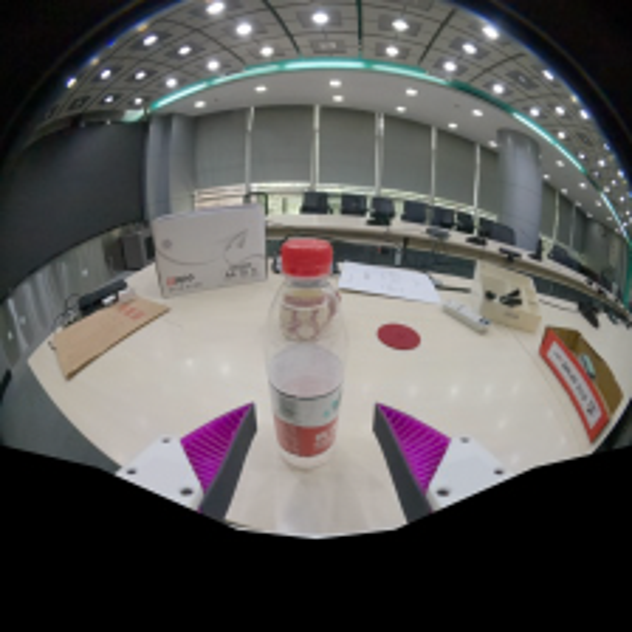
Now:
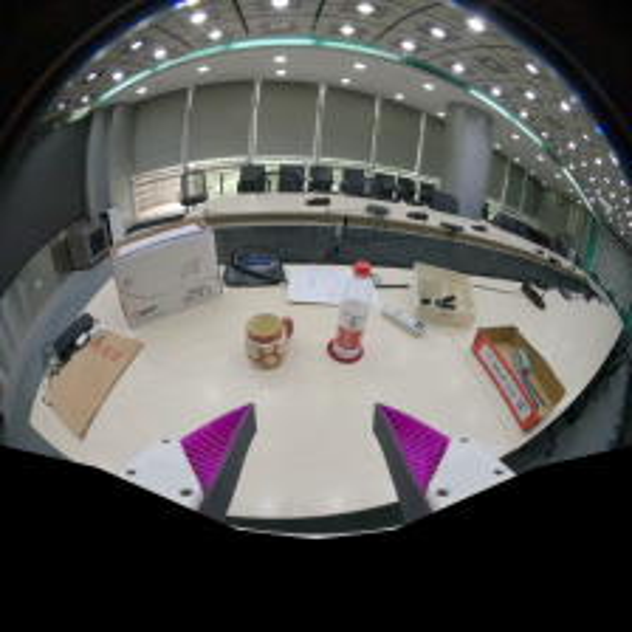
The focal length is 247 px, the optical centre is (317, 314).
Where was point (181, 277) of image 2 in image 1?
[225, 250]
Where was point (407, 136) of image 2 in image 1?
[464, 169]
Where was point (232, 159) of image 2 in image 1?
[295, 184]
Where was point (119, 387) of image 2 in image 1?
[129, 342]
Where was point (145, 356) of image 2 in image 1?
[168, 319]
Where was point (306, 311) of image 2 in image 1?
[358, 299]
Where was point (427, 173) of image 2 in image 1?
[484, 207]
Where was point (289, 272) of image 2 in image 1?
[342, 266]
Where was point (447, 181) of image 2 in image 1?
[503, 214]
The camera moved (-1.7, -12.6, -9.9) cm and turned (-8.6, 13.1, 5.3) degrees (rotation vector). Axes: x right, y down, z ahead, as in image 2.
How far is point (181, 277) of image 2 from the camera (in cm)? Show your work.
Same point in image 1: (225, 250)
Lens distortion: too large to triangulate
Depth ≈ 60.8 cm
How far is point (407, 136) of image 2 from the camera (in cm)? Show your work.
Same point in image 1: (464, 169)
Lens distortion: too large to triangulate
Depth ≈ 451.2 cm
